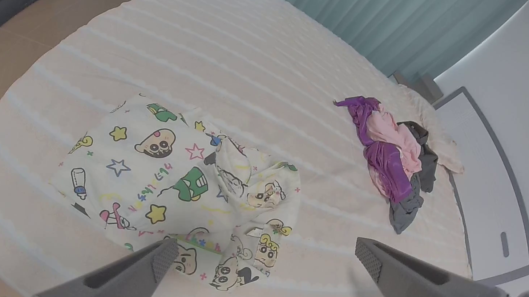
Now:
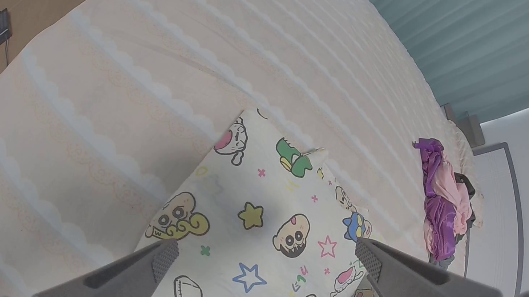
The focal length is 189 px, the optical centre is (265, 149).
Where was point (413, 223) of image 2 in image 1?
[347, 168]
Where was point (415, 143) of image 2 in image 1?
[338, 102]
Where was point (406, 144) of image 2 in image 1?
[322, 103]
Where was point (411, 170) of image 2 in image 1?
[334, 123]
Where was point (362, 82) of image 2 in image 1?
[257, 62]
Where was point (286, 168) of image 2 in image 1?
[153, 115]
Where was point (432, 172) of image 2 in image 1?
[364, 122]
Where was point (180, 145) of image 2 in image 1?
[95, 122]
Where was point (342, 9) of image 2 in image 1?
[244, 13]
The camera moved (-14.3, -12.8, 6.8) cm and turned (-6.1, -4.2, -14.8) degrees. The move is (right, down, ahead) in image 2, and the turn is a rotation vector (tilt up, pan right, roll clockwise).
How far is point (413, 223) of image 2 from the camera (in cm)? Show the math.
In image 1: (347, 168)
Lens distortion: too large to triangulate
Estimated depth ~ 38.2 cm
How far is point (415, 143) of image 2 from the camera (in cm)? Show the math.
In image 1: (338, 102)
Lens distortion: too large to triangulate
Estimated depth ~ 48.6 cm
